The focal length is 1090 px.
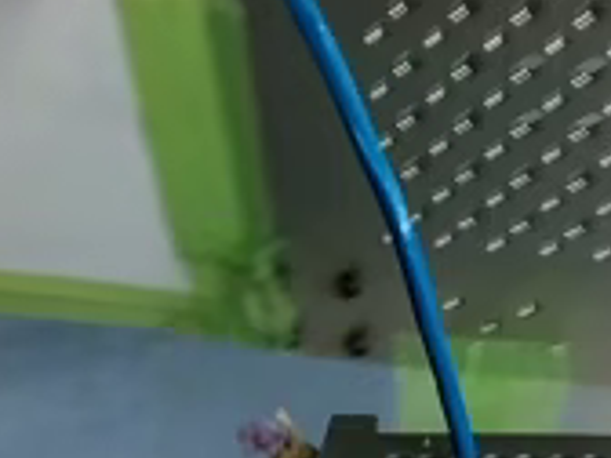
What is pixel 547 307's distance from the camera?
0.413 metres

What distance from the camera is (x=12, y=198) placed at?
1.533 feet

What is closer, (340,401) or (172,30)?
(172,30)

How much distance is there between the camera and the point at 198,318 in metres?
0.480

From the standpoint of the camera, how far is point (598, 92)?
0.355 meters

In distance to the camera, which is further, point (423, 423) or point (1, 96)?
point (423, 423)

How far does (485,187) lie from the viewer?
390 millimetres

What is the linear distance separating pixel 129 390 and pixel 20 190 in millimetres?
167

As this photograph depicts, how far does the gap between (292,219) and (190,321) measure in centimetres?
8.4

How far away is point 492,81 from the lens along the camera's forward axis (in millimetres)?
365

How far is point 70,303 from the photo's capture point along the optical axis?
501 millimetres

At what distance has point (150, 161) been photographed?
0.431m

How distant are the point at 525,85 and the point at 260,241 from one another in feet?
0.424

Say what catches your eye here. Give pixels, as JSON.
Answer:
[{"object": "blue cable", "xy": [361, 129]}]

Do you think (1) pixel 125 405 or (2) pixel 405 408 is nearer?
(2) pixel 405 408

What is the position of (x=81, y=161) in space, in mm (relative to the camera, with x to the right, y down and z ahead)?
(-84, -25, 444)

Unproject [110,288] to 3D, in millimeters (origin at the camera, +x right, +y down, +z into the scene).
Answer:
(-82, 26, 489)

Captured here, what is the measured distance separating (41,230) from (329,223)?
0.416ft
